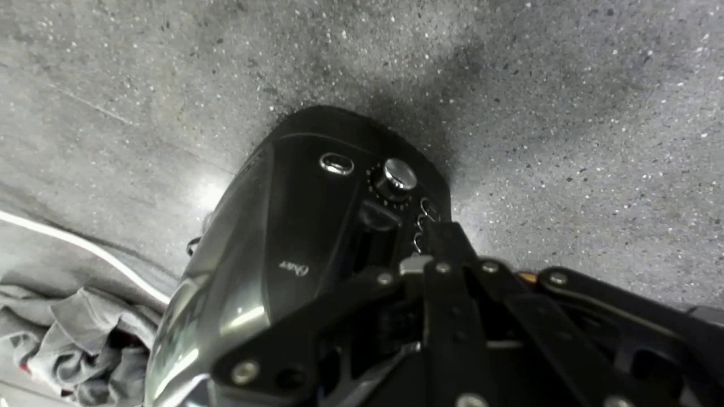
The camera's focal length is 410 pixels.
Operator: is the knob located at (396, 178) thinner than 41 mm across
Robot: Yes.
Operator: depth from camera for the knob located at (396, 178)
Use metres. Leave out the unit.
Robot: 0.270
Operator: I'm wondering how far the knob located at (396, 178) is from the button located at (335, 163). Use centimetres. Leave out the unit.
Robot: 4.1
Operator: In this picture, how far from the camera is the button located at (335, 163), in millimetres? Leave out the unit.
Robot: 264
